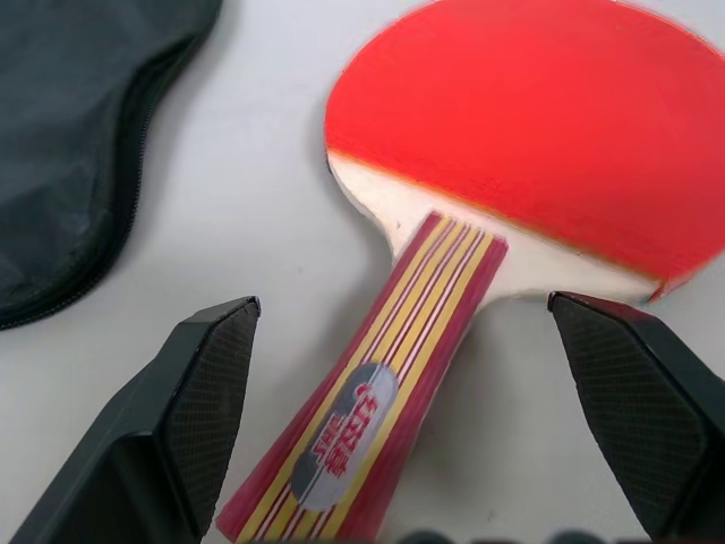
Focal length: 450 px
Check whether the distance from the camera to pixel 637,402 is below 5 centimetres. Return a boolean.
=> False
Guess how far pixel 77,452 is from the lens. No need to be exact. Answer in a sentence.
=> Its depth is about 6 centimetres.
Please report the distance between the lens and pixel 639,478. No need to be exact. Answer in a sentence.
=> Pixel 639,478 sits about 7 centimetres away.
Of pixel 214,116 and pixel 442,511, which one is farther from the camera? Tell me briefly.
=> Pixel 214,116, by depth.
Along the viewing direction, how far away is pixel 435,358? No need to be exact. Tell me briefly.
=> About 11 centimetres.
What's the distance from my viewpoint to pixel 418,413? No need to be exact. Tell me briefly.
=> Somewhere near 10 centimetres.
I want to know how far pixel 77,452 is from pixel 639,478. No need to be exact. Tell me briefly.
=> Approximately 8 centimetres.
Estimate the distance that separates pixel 442,511 and pixel 435,358. No need to be exact. Tell me briefly.
=> 3 centimetres
